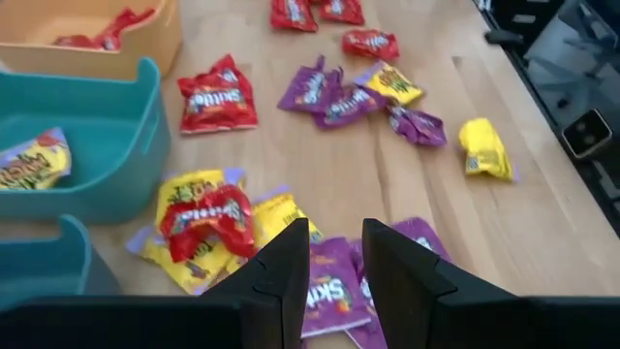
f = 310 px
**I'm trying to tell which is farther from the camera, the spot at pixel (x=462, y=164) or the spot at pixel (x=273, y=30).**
the spot at pixel (x=273, y=30)

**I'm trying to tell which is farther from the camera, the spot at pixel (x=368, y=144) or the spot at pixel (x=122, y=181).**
the spot at pixel (x=368, y=144)

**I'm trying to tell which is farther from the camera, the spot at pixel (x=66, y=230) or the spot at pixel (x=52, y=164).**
the spot at pixel (x=52, y=164)

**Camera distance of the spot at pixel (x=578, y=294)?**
~27.1 centimetres

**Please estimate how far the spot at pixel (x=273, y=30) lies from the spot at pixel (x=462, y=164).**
~31.8 centimetres

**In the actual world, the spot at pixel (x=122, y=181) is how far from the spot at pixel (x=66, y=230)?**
~4.6 centimetres

